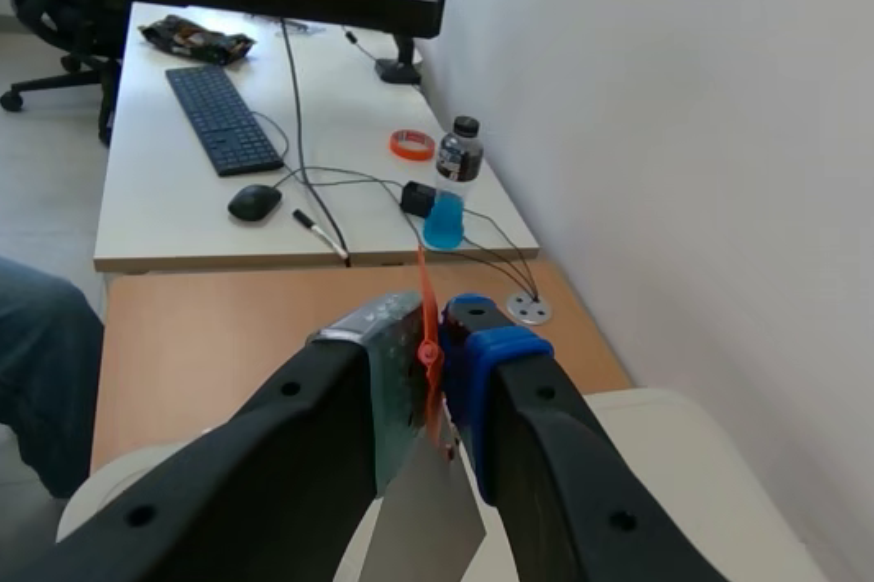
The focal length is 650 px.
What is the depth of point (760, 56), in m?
0.71
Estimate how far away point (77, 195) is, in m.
2.04
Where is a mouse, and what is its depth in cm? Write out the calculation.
Position in the image: (254, 200)
Edge pixels: (238, 218), (270, 187)
Span in the image = sqrt((270 - 238)^2 + (218 - 187)^2) = 45 px
Physical span: about 7.4 cm
Distance = focal length * physical span / span in the image = 650 * 7.4 / 45 = 106.9 cm
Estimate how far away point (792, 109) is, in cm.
67.9
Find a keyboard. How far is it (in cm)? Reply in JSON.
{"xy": [233, 138], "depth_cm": 115.9}
